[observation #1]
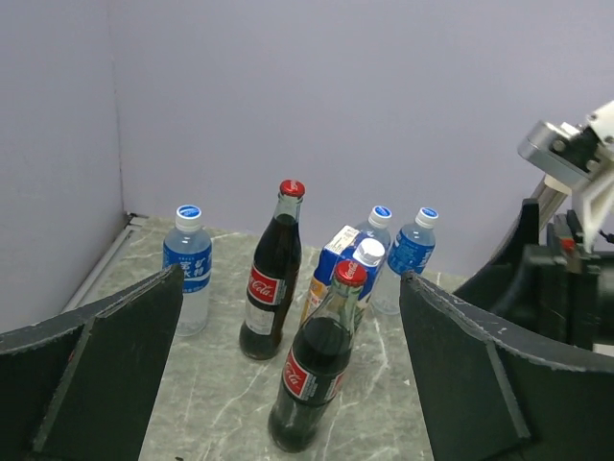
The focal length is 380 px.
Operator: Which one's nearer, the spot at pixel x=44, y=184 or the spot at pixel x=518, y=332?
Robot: The spot at pixel x=518, y=332
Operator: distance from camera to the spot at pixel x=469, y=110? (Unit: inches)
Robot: Roughly 24.5in
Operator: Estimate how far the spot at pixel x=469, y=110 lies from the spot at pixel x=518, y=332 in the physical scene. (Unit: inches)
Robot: Roughly 24.6in
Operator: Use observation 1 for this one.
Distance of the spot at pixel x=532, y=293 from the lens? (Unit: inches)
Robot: Roughly 7.7in
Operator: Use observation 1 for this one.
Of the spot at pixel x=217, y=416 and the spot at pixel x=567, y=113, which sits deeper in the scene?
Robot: The spot at pixel x=567, y=113
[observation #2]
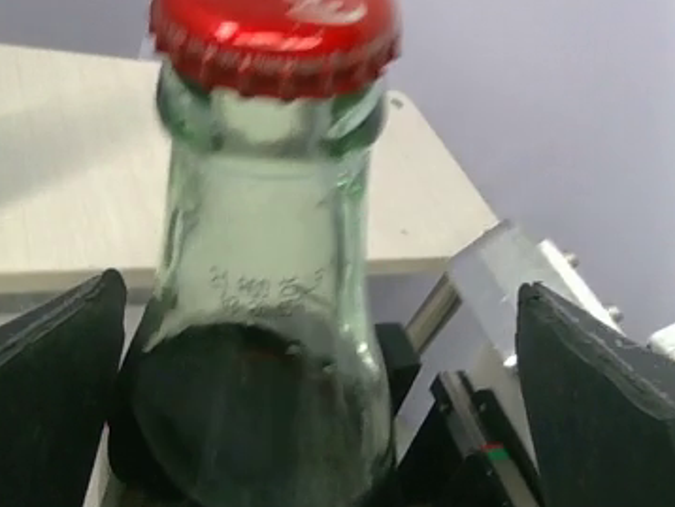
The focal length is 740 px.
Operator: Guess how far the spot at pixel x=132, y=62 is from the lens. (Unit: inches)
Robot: Roughly 20.5in
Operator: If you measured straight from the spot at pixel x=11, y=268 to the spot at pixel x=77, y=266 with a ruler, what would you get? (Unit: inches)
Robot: Roughly 1.2in
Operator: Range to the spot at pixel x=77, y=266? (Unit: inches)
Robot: Roughly 14.8in
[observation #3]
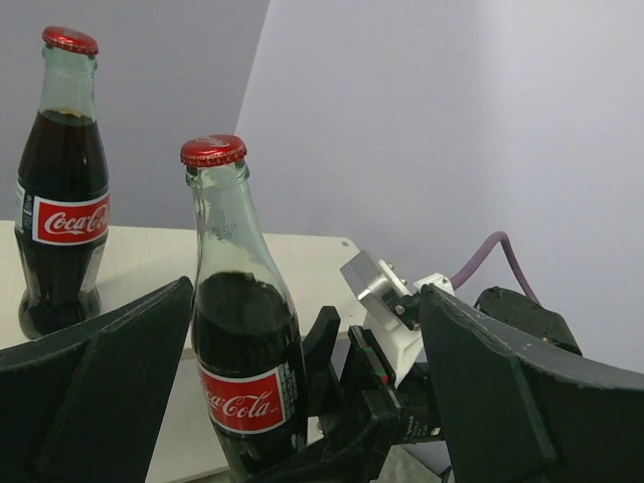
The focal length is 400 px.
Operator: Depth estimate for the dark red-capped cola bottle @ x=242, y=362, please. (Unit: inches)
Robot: Roughly 7.9in
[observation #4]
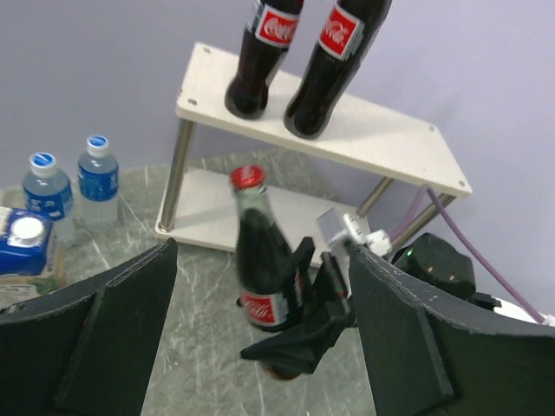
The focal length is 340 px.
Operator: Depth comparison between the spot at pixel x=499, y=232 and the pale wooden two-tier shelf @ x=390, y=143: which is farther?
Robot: The spot at pixel x=499, y=232
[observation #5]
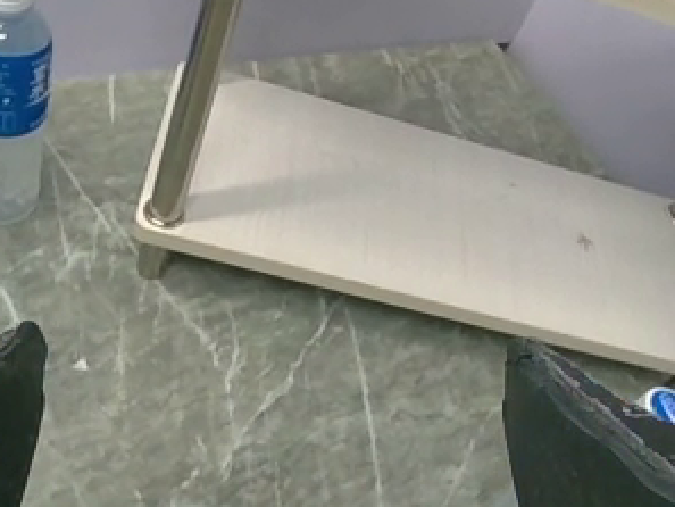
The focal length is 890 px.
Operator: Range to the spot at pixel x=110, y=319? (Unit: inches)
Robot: Roughly 25.5in
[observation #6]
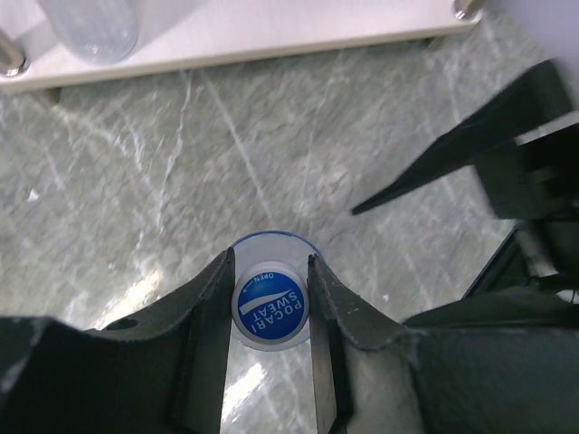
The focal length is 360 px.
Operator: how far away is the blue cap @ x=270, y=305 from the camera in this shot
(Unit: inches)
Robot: Roughly 5.1in
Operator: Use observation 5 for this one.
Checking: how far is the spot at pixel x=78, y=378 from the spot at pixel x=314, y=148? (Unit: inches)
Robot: Roughly 10.6in
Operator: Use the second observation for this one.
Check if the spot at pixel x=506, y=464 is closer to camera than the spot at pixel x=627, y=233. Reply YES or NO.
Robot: YES
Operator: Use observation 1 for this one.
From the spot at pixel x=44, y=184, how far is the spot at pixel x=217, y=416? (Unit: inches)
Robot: Roughly 14.9in
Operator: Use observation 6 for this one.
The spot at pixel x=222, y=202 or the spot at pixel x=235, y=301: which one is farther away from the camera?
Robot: The spot at pixel x=222, y=202
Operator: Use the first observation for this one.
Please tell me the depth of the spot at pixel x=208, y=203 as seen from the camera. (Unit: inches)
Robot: Roughly 29.9in
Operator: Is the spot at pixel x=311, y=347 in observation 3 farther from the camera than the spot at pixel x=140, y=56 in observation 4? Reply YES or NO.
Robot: NO
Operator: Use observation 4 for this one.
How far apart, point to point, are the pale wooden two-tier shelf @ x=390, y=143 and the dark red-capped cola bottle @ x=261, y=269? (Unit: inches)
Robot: Roughly 15.2in
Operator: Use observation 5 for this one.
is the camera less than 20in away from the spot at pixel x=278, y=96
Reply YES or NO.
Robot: NO
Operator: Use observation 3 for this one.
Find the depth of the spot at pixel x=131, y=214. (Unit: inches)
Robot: Roughly 27.4in
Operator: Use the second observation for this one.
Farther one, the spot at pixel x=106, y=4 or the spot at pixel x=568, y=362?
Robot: The spot at pixel x=106, y=4
